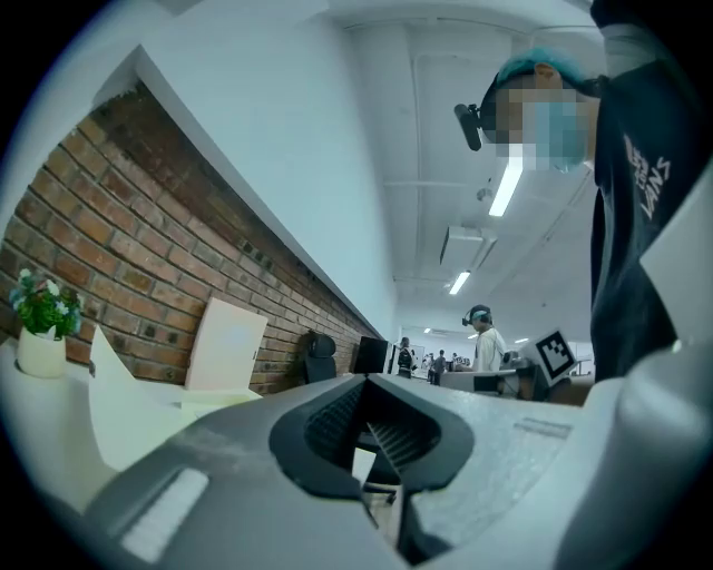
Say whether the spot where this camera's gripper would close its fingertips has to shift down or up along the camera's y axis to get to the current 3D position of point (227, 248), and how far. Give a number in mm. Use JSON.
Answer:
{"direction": "up", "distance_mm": 203}

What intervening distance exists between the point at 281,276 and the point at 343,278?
0.494 meters

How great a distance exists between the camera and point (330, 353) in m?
1.129

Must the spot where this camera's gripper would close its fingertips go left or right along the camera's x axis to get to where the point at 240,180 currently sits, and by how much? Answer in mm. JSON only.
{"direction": "left", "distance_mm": 392}

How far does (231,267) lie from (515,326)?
240.92 inches

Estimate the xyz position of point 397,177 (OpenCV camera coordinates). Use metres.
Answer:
(0.459, -1.406, 1.876)

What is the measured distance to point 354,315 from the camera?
76.68 inches

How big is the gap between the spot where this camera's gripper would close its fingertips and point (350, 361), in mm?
2001

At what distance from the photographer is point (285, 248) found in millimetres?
826

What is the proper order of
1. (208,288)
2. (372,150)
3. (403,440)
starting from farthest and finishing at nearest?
(372,150)
(208,288)
(403,440)

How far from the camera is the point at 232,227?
530mm

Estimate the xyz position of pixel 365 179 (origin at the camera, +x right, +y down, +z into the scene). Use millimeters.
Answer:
(48, -1007, 1394)

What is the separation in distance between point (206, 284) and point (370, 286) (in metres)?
1.619

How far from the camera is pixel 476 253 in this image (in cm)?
241.2

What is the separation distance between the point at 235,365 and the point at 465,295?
5028 millimetres

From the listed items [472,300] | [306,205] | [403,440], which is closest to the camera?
[403,440]

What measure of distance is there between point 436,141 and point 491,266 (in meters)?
2.741

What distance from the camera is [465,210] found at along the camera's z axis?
2126 mm

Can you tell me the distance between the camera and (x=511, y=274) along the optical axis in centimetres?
303.8

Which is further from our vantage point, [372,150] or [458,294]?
[458,294]

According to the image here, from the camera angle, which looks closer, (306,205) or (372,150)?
(306,205)

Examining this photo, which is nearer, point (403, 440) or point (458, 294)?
point (403, 440)

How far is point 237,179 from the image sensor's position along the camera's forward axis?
16.15 inches

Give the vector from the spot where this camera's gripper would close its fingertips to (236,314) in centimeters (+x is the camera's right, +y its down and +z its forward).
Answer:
(-44.0, 3.7, 39.6)

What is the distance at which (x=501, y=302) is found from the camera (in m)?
4.096

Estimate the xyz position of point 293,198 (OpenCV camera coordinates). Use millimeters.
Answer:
(-282, -378, 630)

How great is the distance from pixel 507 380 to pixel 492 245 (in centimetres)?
287.1
